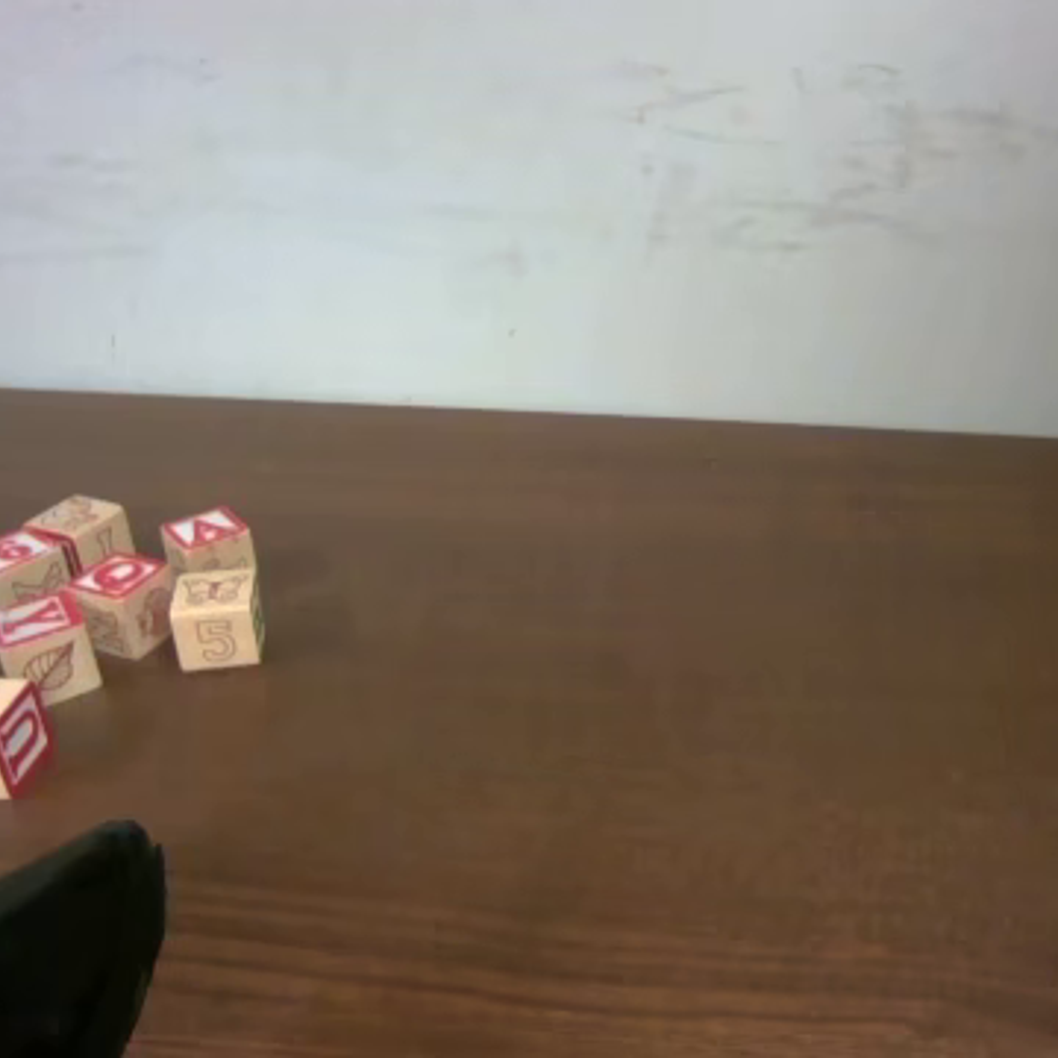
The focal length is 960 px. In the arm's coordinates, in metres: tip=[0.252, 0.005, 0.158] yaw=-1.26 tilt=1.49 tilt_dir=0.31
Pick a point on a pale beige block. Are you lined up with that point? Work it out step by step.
Pale beige block: pixel (216, 598)
Spot straight below the gripper: below the image
Gap right in the image ≈ -0.162 m
Gap up in the image ≈ 0.259 m
Image right, in the arm's axes = (cos(yaw), sin(yaw)) = (cos(-1.26), sin(-1.26)) = (0.306, -0.952)
Image up, in the arm's axes = (-sin(yaw), cos(yaw)) = (0.952, 0.306)
Move = gap right * image right + gap up * image up = -0.162 * (0.306, -0.952) + 0.259 * (0.952, 0.306) = (0.197, 0.233) m
Goal = tip + move = (0.252, 0.005) + (0.197, 0.233) = (0.449, 0.238) m
Distance to move = sqrt(0.197^2 + 0.233^2) = 0.305 m
Lined up (within 0.02 m)? 0.305 >= 0.02, so no
